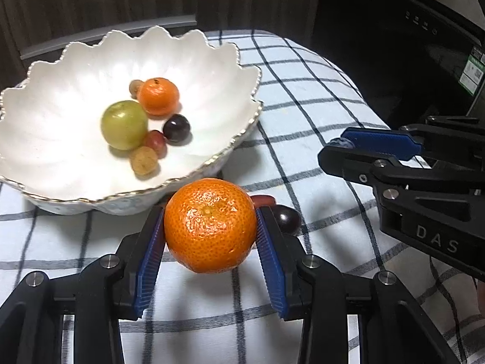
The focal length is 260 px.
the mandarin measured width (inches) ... 1.6
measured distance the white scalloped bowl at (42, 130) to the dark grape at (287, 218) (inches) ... 10.6
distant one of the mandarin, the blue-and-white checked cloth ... blue-and-white checked cloth
